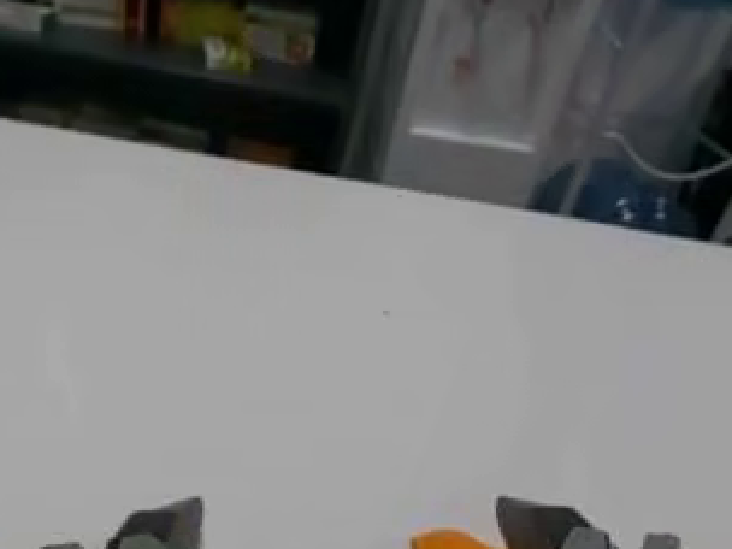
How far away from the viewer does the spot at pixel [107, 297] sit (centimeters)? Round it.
31 centimeters
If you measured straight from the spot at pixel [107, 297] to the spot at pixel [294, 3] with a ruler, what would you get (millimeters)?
1449 millimeters
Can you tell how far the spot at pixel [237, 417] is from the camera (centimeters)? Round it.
27 centimeters
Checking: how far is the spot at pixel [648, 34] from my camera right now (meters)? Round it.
1.77 meters
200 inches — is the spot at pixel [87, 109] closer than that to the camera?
Yes
